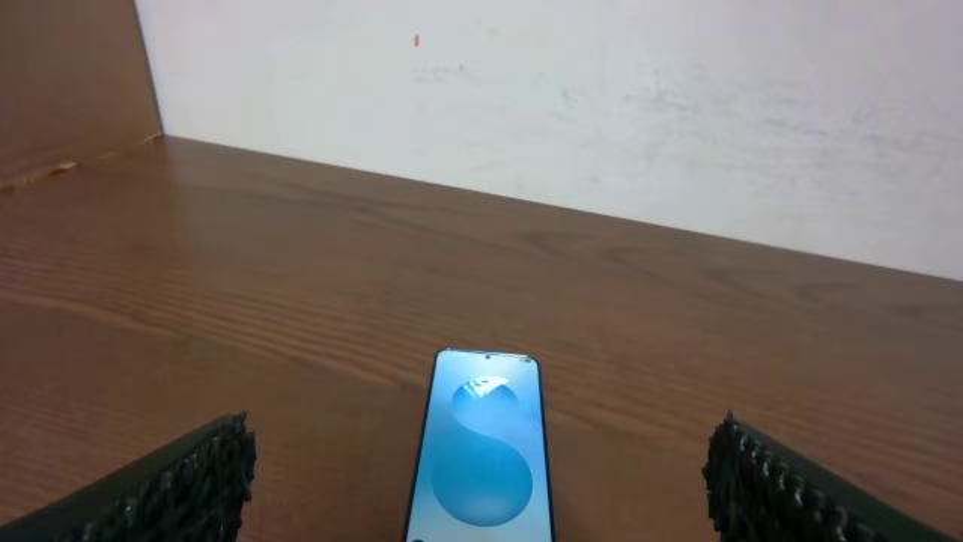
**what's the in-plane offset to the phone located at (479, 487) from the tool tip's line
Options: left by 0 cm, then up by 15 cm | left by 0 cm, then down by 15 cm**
left by 0 cm, then down by 15 cm

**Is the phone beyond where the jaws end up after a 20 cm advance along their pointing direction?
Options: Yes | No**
No

